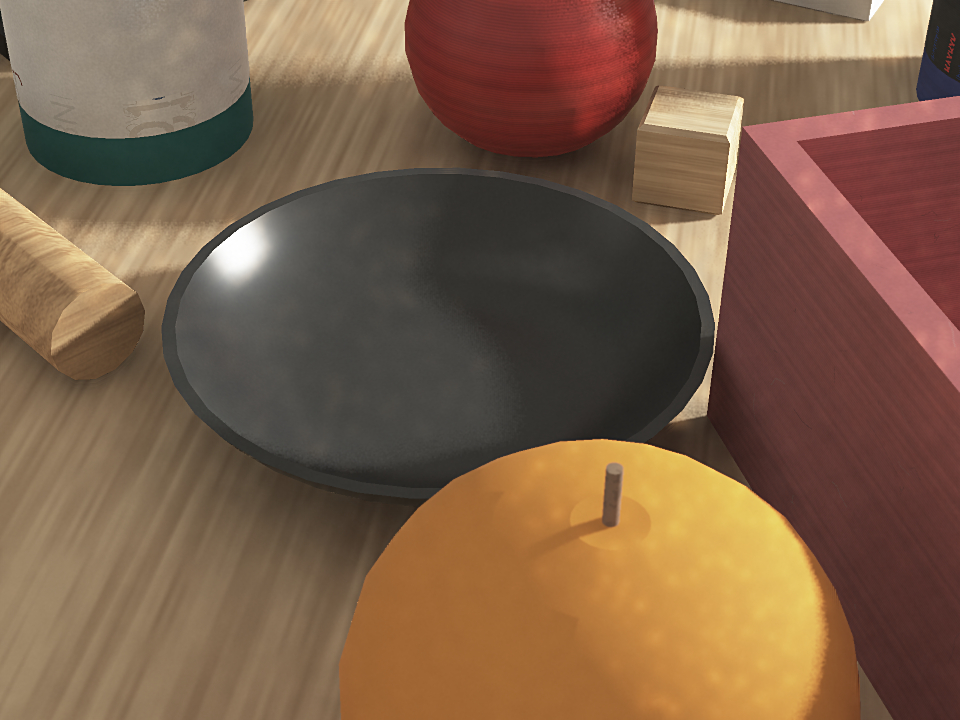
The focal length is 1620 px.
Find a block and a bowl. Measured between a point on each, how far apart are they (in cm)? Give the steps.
Block: at (687, 149), depth ≈ 42.3 cm
Bowl: at (433, 328), depth ≈ 38.7 cm
Difference in the image plane ≈ 8.1 cm
Depth difference = 42.3 − 38.7 = 3.6 cm
Total distance = √(difference in the image plane² + depth difference²) = √(8.1² + 3.6²) = 8.9 cm
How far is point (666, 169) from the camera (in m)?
0.43
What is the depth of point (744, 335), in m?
0.34
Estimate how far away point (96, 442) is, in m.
0.36
